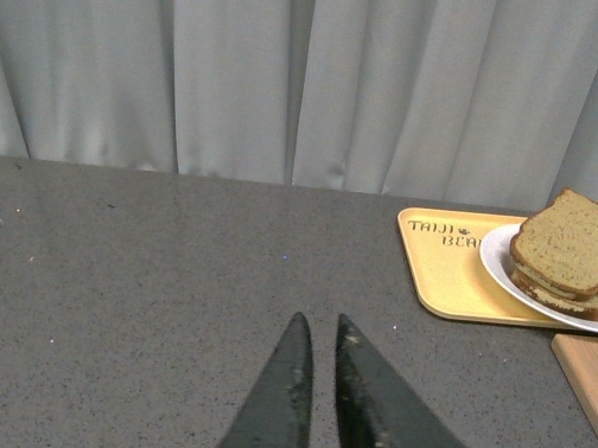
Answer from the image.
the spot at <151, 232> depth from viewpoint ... 612 millimeters
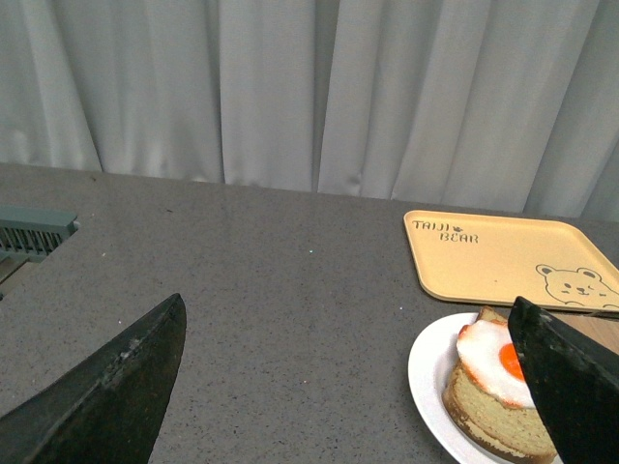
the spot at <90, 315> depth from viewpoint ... 454 millimeters
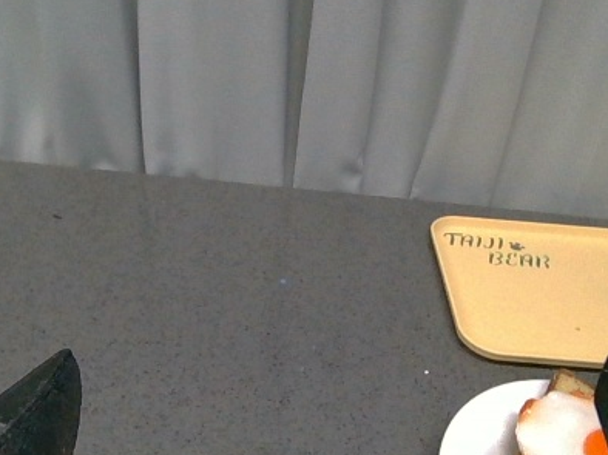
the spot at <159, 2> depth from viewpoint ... 652 millimeters
